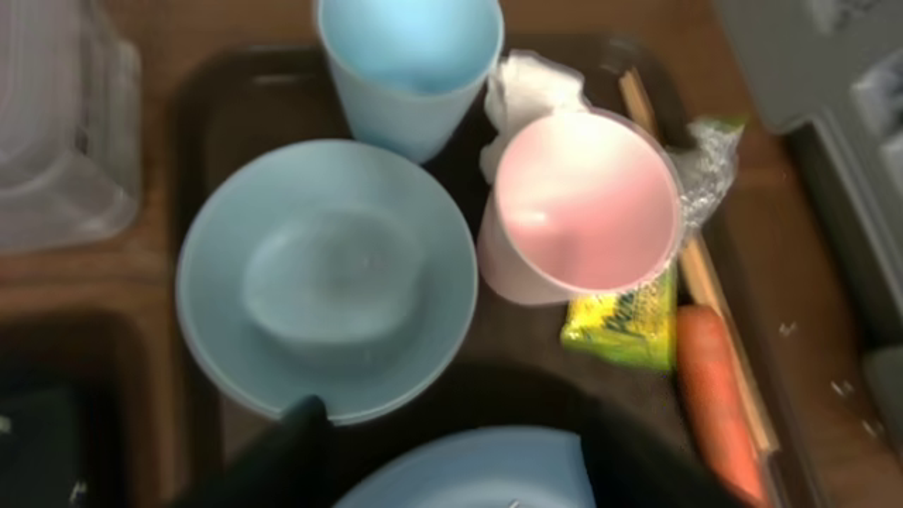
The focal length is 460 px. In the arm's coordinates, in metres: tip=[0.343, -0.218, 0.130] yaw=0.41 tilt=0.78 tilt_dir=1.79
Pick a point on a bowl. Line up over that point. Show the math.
Bowl: pixel (328, 275)
Going straight down, the gripper lands at: (406, 408)
Offset right in the picture ≈ -0.038 m
Offset up in the picture ≈ 0.062 m
Picture right, in the arm's axes = (cos(yaw), sin(yaw)) = (cos(0.41), sin(0.41)) = (0.917, 0.399)
Picture up, in the arm's axes = (-sin(yaw), cos(yaw)) = (-0.399, 0.917)
Move = offset right × picture right + offset up × picture up = -0.038 × (0.917, 0.399) + 0.062 × (-0.399, 0.917) = (-0.060, 0.042) m
Target = tip + move = (0.343, -0.218) + (-0.060, 0.042) = (0.283, -0.176) m
Length of the move = √((-0.060)² + 0.042²) = 0.073 m
Lined up before the move (within 0.02 m)? 0.073 ≥ 0.02, so no
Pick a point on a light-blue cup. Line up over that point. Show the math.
Light-blue cup: pixel (412, 48)
Going straight down, the gripper lands at: (406, 408)
Offset right in the picture ≈ -0.006 m
Offset up in the picture ≈ 0.162 m
Picture right, in the arm's axes = (cos(yaw), sin(yaw)) = (cos(0.41), sin(0.41)) = (0.917, 0.399)
Picture up, in the arm's axes = (-sin(yaw), cos(yaw)) = (-0.399, 0.917)
Move = offset right × picture right + offset up × picture up = -0.006 × (0.917, 0.399) + 0.162 × (-0.399, 0.917) = (-0.070, 0.146) m
Target = tip + move = (0.343, -0.218) + (-0.070, 0.146) = (0.273, -0.072) m
Length of the move = √((-0.070)² + 0.146²) = 0.162 m
Lined up before the move (within 0.02 m)? 0.162 ≥ 0.02, so no
